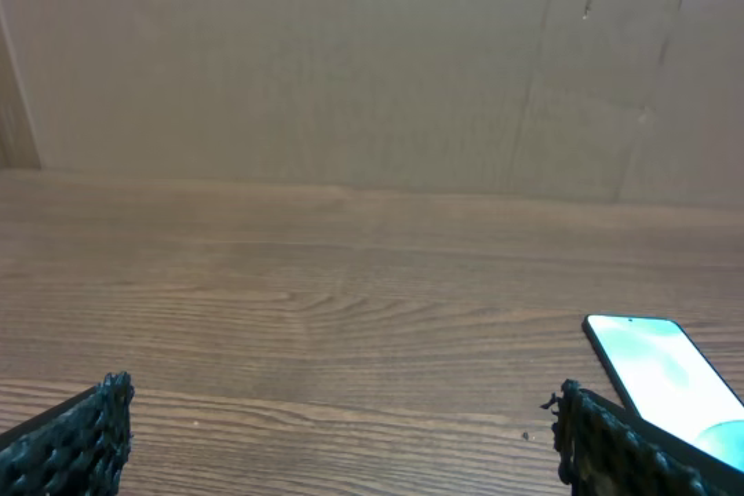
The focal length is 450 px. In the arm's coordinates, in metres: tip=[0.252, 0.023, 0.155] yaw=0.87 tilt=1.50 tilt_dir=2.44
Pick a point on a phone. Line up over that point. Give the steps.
Phone: pixel (670, 385)
Where the gripper would land: below the picture
Gap right in the picture: about 0.229 m
Gap up in the picture: about 0.153 m
Picture right, in the arm's axes = (cos(yaw), sin(yaw)) = (cos(0.87), sin(0.87)) = (0.645, 0.764)
Picture up, in the arm's axes = (-sin(yaw), cos(yaw)) = (-0.764, 0.645)
Move = gap right * picture right + gap up * picture up = 0.229 * (0.645, 0.764) + 0.153 * (-0.764, 0.645) = (0.031, 0.274) m
New position = tip + move = (0.252, 0.023) + (0.031, 0.274) = (0.283, 0.297) m
Distance to move = sqrt(0.031^2 + 0.274^2) = 0.276 m
Lined up to begin with (within 0.02 m)? 0.276 >= 0.02, so no
